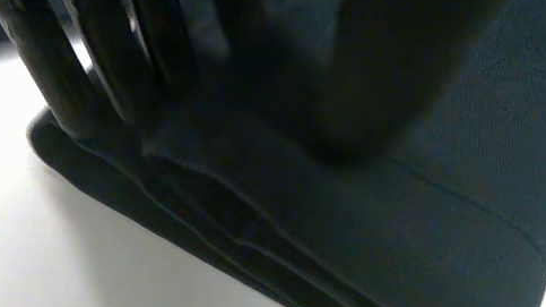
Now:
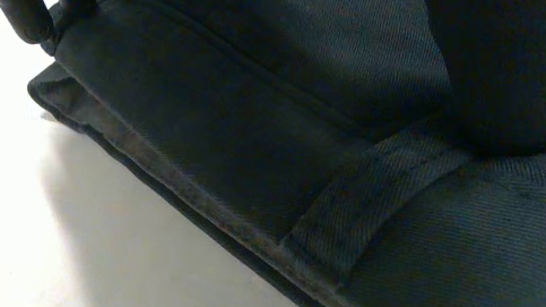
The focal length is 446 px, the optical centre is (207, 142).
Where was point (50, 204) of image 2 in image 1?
[18, 61]
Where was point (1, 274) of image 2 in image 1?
out of view
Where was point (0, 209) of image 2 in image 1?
out of view
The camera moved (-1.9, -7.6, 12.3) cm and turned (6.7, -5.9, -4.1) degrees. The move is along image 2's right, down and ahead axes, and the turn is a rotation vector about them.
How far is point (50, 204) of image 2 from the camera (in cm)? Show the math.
Match in image 1: (18, 61)
Lens distortion: small
With the camera's turn undone = (18, 61) rotated by (-6.7, 5.9, 4.1) degrees = (77, 105)
Shift in y = 105 - 204 = -99 px
Pixels from centre = 105 - 142 = -37 px
Depth = (focal length × move down - pixels from centre × move ahead) / shift = (446 × (-7.6) - (-37) × 12.3) / (-99) = (-3389.6 - (-455.1)) / (-99) = -2934.5 / (-99) = 29.6 cm
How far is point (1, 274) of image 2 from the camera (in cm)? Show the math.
Match in image 1: out of view, so can't triangulate
Depth ≈ 26.5 cm
